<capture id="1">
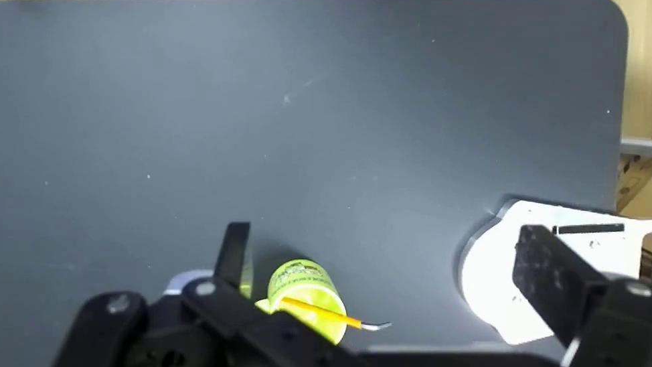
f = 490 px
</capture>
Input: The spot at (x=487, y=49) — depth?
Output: 24.2 inches
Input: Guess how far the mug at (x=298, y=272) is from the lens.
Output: 22.0 inches
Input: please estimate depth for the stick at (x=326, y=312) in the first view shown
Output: 20.9 inches
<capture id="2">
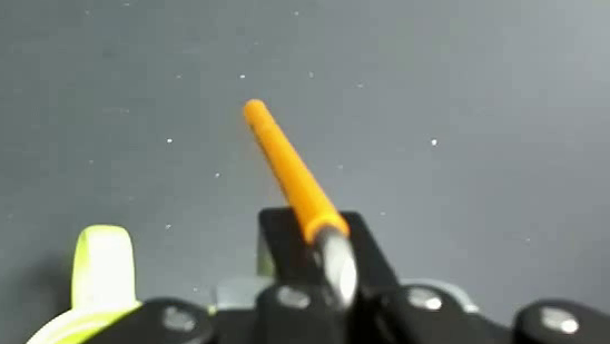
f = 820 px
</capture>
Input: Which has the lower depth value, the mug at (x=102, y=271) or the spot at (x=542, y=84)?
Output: the mug at (x=102, y=271)
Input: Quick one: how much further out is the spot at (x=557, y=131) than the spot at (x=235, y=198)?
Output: 3.1 inches
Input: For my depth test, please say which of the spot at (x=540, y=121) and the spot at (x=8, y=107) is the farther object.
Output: the spot at (x=540, y=121)
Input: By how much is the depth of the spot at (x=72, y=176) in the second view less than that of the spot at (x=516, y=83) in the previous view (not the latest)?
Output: 8.9 inches
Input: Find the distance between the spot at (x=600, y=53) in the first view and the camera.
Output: 25.0 inches
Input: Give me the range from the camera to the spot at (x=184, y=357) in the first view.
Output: 4.4 inches
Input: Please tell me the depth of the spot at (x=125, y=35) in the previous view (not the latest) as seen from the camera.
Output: 21.8 inches
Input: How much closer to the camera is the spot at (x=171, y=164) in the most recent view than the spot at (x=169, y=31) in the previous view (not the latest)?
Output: 5.5 inches
